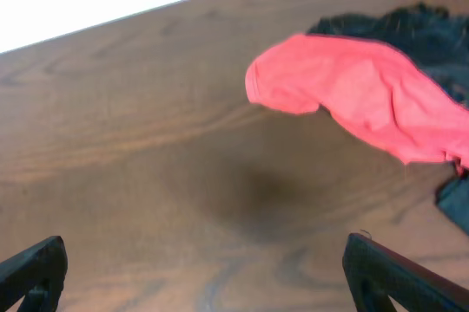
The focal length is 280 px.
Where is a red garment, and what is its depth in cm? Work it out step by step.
Pixel: (353, 74)
Endpoints: (359, 137), (394, 48)
Size in pixels = sqrt((394 - 359)^2 + (137 - 48)^2) = 96 px
Actual size: about 11.6 cm
Distance from the camera = focal length * actual size / size in pixels = 280 * 11.6 / 96 = 33.8 cm
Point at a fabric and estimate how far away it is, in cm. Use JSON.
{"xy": [439, 39], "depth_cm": 35.0}
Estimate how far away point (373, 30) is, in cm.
39.4
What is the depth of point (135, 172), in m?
0.388
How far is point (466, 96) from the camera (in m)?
0.308
